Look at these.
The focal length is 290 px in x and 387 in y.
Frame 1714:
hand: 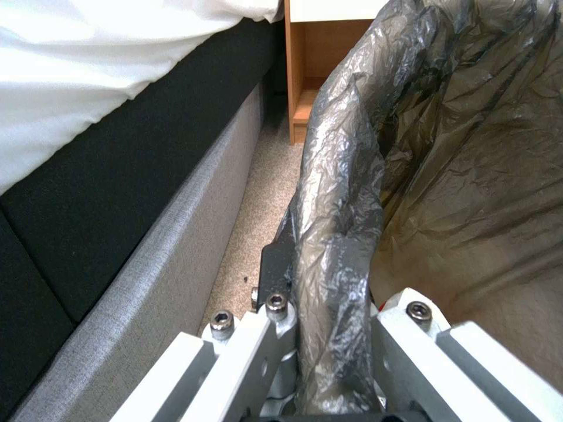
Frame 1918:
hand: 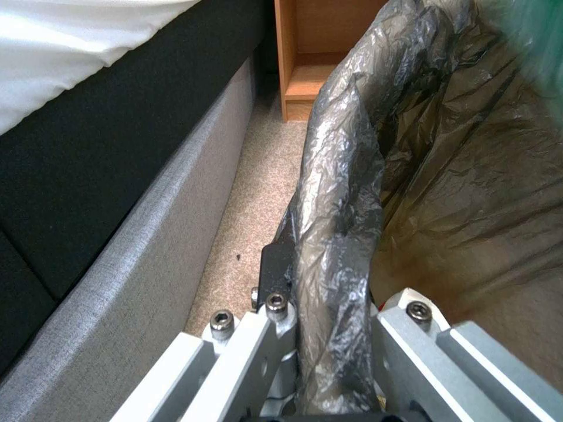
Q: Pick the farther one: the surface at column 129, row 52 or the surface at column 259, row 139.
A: surface at column 259, row 139
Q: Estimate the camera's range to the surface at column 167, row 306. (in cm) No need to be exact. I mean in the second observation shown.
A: 41
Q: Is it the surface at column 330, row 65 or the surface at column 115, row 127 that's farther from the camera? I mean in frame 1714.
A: surface at column 330, row 65
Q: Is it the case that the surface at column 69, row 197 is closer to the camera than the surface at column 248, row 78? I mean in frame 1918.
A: yes
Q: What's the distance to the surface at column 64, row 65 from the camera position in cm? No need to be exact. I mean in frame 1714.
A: 25
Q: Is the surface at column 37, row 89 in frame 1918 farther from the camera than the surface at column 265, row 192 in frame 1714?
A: no
